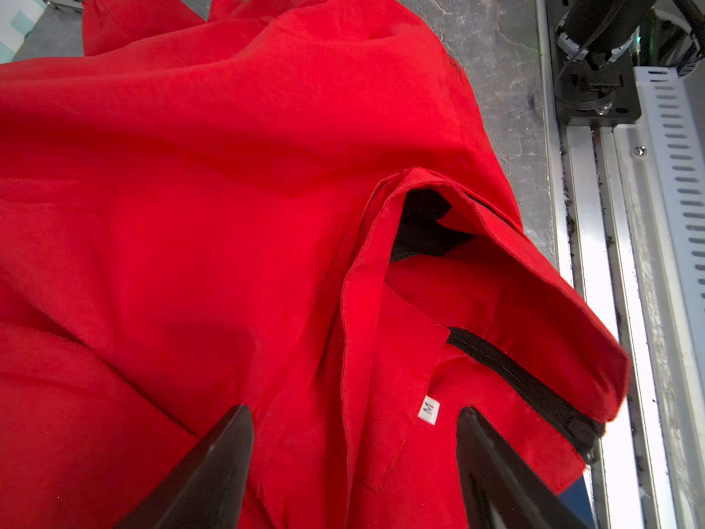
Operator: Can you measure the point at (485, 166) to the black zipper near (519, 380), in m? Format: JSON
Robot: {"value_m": 0.119}
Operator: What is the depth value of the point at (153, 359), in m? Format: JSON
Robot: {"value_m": 0.154}
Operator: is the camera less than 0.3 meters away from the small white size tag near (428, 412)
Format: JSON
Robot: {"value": true}
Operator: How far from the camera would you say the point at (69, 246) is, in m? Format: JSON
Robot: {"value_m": 0.151}
